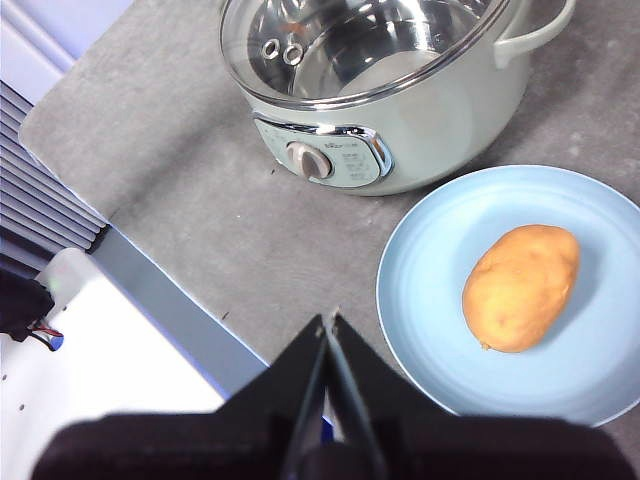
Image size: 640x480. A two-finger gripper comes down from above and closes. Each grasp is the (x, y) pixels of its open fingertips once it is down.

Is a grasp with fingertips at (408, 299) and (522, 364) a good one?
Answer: No

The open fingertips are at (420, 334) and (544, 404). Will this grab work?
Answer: No

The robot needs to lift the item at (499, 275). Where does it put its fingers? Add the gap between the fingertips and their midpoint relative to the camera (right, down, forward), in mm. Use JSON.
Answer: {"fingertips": [[470, 257], [576, 325]], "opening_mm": 81, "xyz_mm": [132, 35, 313]}

